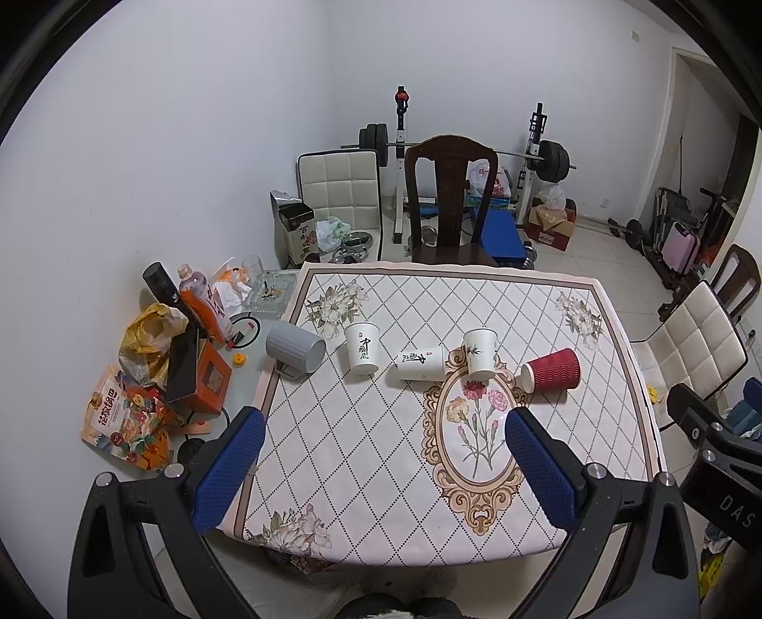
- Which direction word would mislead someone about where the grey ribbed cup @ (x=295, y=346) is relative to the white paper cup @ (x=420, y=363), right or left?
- right
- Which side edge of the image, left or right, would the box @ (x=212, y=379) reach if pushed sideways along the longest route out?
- right
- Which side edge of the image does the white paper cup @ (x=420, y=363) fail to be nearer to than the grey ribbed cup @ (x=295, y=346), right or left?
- left
